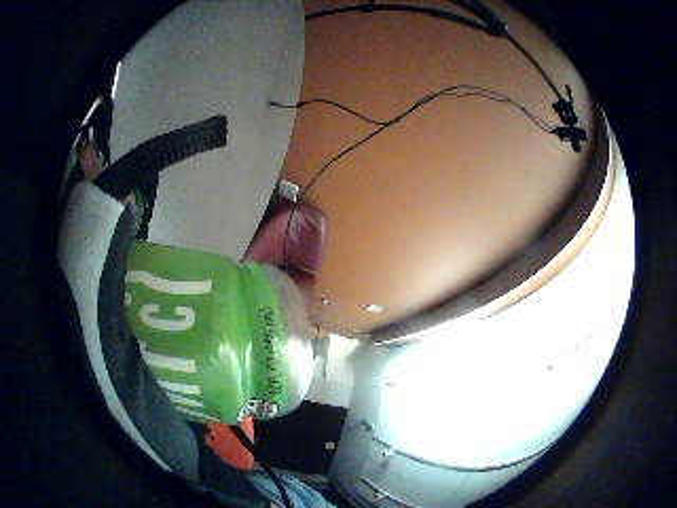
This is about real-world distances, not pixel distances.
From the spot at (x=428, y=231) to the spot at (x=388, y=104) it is 63.4cm.
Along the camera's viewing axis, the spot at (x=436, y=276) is 100.8cm out.
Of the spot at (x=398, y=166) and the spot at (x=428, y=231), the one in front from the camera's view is the spot at (x=398, y=166).
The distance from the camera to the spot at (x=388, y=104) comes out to 45.0cm.
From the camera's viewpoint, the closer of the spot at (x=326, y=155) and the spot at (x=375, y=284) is the spot at (x=326, y=155).
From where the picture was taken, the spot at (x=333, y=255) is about 112.4cm away.
